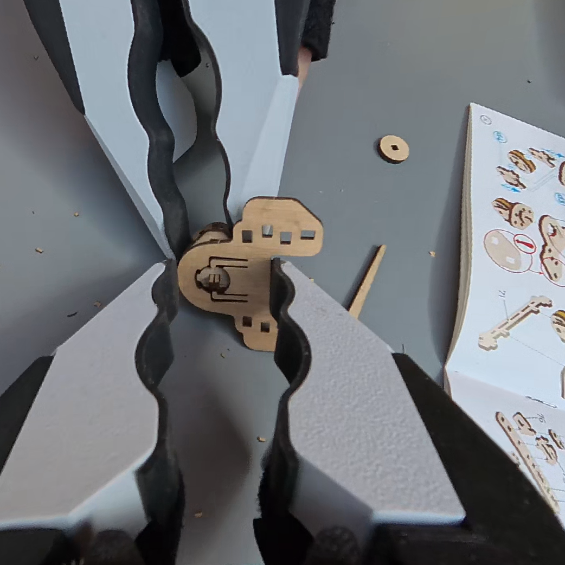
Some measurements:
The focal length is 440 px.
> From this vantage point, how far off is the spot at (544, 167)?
9.5 in
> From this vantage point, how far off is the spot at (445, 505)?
2.6 in
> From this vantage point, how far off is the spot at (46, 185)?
6.5 in
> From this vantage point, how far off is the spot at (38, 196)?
6.3 in
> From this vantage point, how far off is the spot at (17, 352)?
5.4 in
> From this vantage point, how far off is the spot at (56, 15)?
5.2 in
